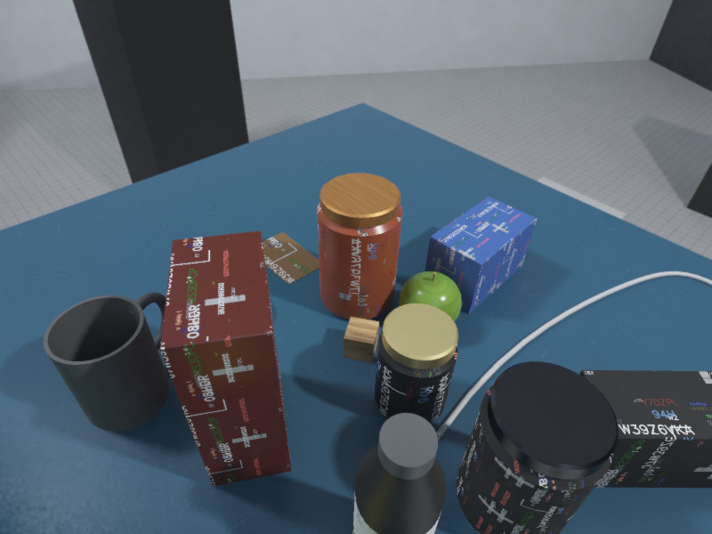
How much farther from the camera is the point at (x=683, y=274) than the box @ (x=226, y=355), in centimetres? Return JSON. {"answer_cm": 29.6}
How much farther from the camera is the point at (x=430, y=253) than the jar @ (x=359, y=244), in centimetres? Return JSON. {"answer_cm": 8.2}
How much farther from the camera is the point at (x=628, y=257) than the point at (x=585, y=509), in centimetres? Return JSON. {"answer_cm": 23.4}
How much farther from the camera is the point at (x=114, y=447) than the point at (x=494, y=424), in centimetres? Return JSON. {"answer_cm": 10.8}
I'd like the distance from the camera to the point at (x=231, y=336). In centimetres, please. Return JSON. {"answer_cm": 27.6}
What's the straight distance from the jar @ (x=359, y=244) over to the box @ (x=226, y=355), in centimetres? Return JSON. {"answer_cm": 19.2}
